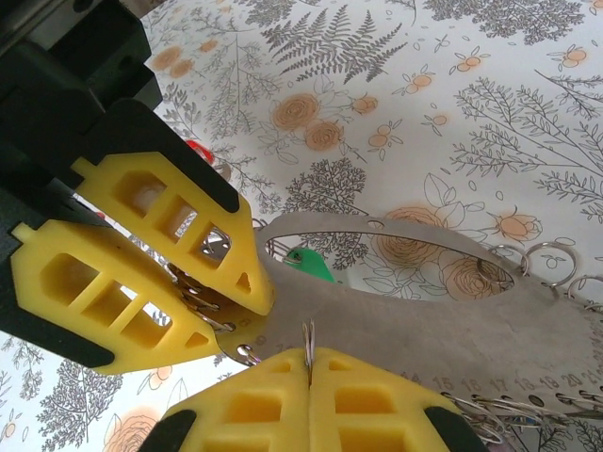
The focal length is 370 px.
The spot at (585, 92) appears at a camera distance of 220mm.
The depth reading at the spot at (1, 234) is 79mm.
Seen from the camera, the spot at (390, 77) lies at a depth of 282mm.
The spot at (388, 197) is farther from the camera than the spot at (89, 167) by 145mm.
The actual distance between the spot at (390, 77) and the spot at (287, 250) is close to 161mm.
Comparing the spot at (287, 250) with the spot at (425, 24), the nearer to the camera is the spot at (287, 250).
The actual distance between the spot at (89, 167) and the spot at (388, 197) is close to 177mm.
